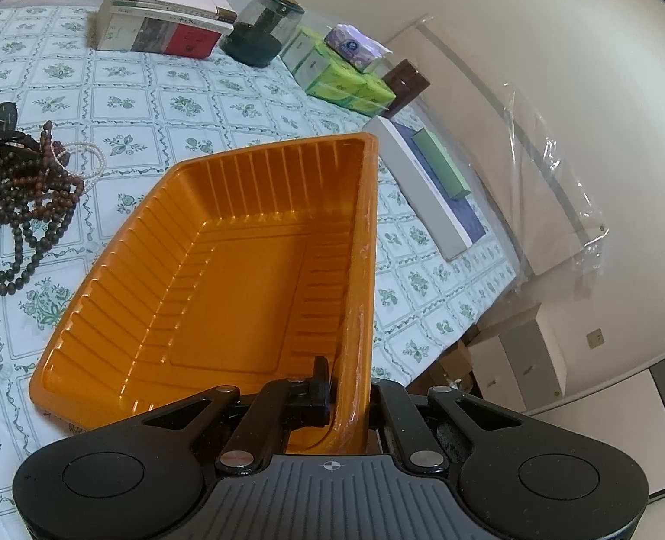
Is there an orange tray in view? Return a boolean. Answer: True
